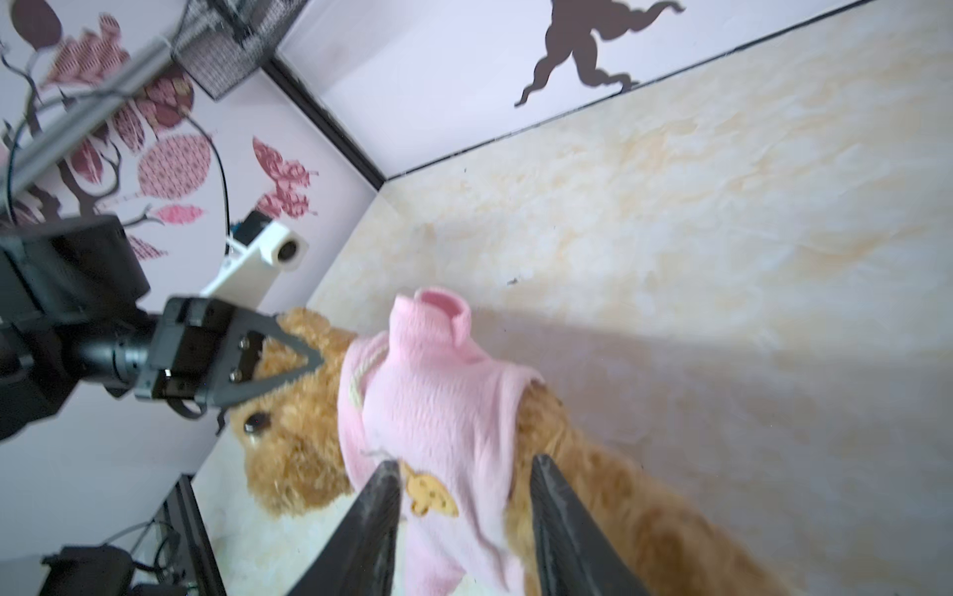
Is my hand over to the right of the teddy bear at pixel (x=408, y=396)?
Yes.
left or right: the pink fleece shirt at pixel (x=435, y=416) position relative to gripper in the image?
Left.
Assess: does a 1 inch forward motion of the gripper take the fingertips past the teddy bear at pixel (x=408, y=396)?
No.
